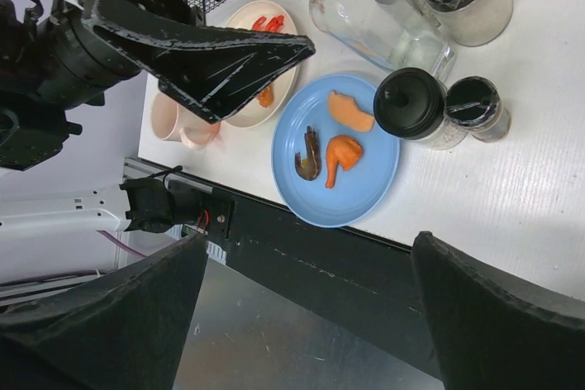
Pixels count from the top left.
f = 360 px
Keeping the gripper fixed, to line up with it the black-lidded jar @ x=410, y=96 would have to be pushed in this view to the left.
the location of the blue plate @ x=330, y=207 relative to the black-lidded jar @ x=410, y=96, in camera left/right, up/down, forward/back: 62 millimetres to the left, 104 millimetres down and 176 millimetres forward
